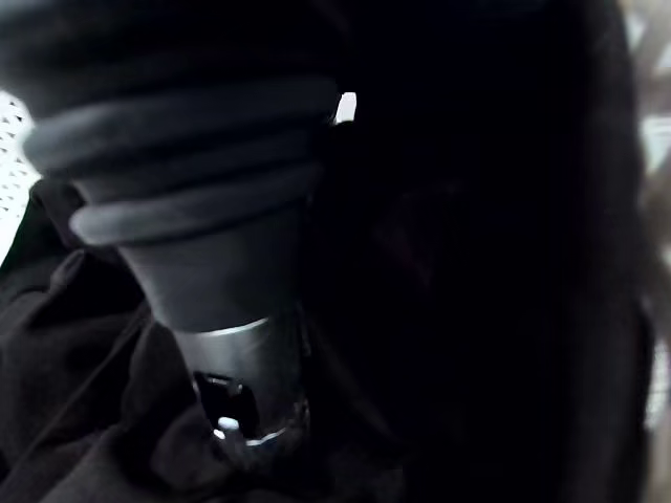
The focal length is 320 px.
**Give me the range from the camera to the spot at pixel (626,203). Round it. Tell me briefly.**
7 cm from the camera.

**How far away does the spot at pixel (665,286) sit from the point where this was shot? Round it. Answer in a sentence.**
I'd say 7 cm.

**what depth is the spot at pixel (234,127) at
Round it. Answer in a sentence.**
That's 4 cm.

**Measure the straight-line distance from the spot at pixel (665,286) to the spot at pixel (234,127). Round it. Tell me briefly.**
About 10 cm, straight-line.

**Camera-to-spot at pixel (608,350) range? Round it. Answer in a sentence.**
It's roughly 7 cm from the lens.

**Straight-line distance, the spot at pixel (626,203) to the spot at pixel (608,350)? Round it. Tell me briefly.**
Estimated: 3 cm.

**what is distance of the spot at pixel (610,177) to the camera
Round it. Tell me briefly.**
Looks like 7 cm.

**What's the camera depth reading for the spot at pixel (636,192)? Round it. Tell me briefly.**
Depth: 7 cm.

